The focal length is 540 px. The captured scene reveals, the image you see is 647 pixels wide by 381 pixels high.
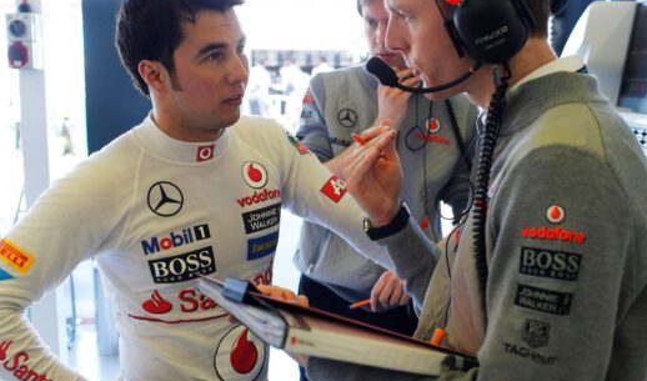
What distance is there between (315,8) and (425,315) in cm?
243

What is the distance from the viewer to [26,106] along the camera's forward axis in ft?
7.29

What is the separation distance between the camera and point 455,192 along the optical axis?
1.59 metres

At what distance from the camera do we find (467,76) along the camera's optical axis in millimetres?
825

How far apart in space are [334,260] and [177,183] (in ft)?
1.97

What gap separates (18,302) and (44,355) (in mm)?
113

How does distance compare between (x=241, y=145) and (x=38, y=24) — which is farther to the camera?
(x=38, y=24)

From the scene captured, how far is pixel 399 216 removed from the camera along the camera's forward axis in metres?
1.07

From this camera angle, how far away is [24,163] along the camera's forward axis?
7.42 feet

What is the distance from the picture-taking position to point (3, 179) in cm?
397

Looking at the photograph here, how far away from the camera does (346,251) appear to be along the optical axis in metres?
1.60

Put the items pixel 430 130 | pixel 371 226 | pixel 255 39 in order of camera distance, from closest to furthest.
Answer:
pixel 371 226 → pixel 430 130 → pixel 255 39

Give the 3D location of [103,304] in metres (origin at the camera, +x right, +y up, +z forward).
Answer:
(-1.18, -0.61, 2.94)

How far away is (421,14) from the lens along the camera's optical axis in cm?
82

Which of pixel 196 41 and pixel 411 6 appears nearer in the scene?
pixel 411 6

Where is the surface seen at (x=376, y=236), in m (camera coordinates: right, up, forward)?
(0.11, -0.09, 1.07)

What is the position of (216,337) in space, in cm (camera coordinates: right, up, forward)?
(-23, -32, 119)

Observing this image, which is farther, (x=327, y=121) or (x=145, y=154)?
(x=327, y=121)

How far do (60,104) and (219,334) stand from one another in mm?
1890

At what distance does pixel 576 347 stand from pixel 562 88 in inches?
13.2

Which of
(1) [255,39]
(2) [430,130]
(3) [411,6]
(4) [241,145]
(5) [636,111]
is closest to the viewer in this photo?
(3) [411,6]

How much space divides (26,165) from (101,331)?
113cm

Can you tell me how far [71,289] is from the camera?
3.16 metres
